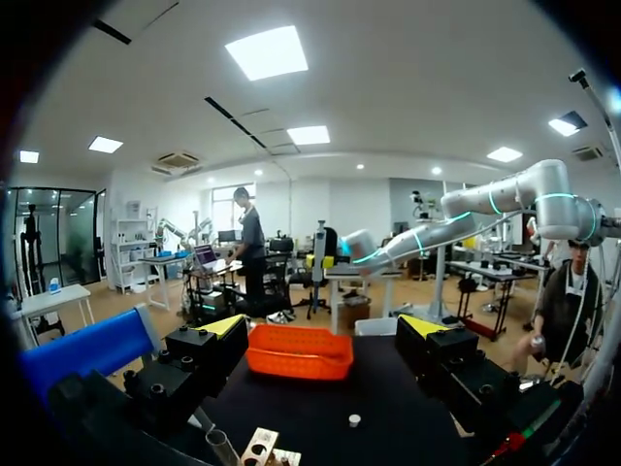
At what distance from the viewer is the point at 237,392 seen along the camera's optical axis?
37.3 centimetres

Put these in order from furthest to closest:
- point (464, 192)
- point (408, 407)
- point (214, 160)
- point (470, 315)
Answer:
point (214, 160) > point (470, 315) > point (464, 192) > point (408, 407)

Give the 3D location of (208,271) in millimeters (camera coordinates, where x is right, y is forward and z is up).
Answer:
(-1092, 1784, -276)

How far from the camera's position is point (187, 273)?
5.649ft

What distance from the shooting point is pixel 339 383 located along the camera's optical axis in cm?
43.3

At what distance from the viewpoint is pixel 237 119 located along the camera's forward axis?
2.216 metres

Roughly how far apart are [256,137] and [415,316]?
339.7 cm

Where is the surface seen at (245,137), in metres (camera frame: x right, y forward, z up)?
(-1.192, 2.798, 1.672)

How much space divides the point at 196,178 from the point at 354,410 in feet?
17.629

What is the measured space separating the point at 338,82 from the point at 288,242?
2012 millimetres

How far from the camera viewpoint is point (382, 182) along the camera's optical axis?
16.856ft

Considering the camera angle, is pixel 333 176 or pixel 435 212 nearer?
pixel 435 212

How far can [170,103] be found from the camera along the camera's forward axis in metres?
1.429

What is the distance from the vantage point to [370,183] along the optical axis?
16.924ft

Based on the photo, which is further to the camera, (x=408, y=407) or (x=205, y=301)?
(x=205, y=301)

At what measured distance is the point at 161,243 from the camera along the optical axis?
7.474ft

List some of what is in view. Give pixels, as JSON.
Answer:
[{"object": "clear test tube", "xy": [220, 447]}, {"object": "rack", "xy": [262, 445]}]

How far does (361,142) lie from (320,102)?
1392 mm
